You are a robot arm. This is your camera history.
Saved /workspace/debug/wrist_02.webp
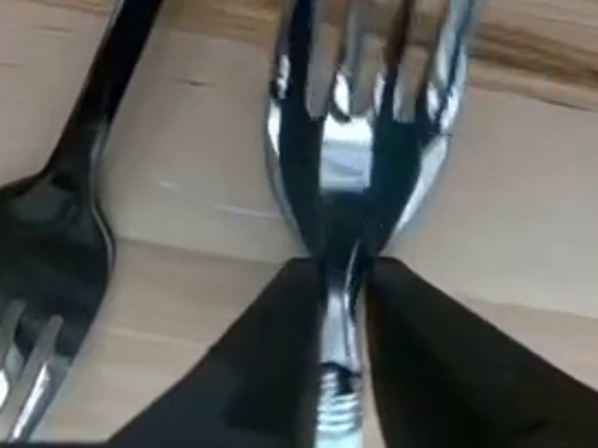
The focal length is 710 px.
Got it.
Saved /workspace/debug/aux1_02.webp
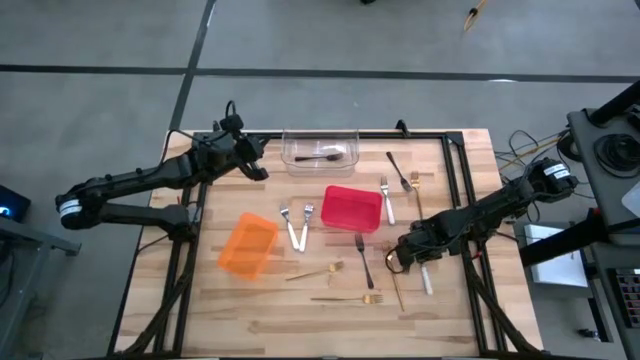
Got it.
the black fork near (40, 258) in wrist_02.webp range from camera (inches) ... 4.3
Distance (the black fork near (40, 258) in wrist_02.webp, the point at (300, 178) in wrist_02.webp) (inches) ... 1.7
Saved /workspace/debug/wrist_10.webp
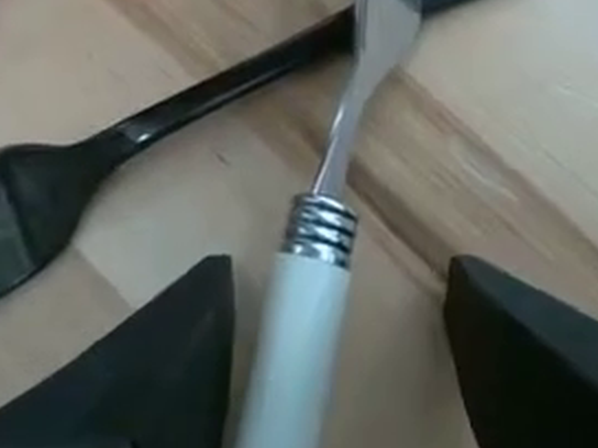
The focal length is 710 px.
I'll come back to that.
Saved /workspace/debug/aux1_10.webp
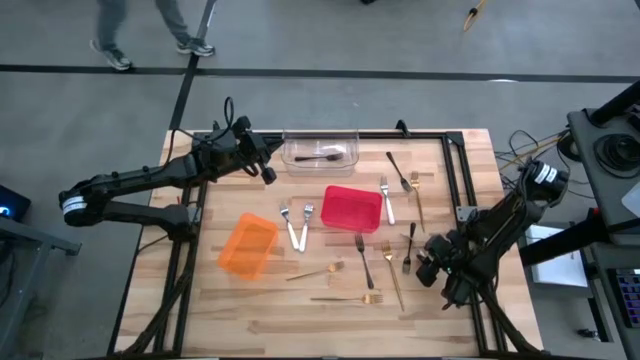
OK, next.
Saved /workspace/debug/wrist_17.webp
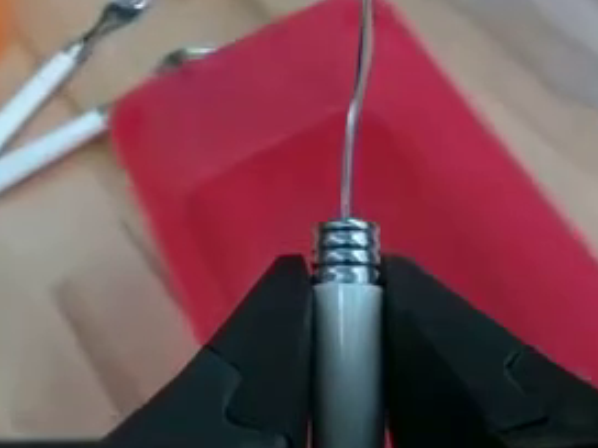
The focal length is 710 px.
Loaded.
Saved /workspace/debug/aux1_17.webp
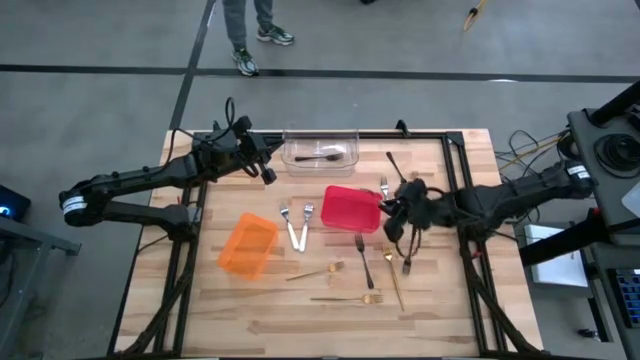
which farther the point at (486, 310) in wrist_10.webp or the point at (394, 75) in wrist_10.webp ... point at (394, 75) in wrist_10.webp
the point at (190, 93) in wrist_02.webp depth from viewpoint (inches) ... 3.8
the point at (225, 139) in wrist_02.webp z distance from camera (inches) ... 3.9
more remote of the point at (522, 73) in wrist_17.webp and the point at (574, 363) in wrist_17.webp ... point at (522, 73) in wrist_17.webp
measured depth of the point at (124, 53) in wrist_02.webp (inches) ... 3.6
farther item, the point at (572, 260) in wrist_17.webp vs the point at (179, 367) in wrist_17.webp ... point at (179, 367) in wrist_17.webp
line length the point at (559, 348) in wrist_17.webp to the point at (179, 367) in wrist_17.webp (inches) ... 5.9
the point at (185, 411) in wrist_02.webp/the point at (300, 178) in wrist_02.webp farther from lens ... point at (300, 178) in wrist_02.webp
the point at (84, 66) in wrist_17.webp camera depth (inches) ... 15.3
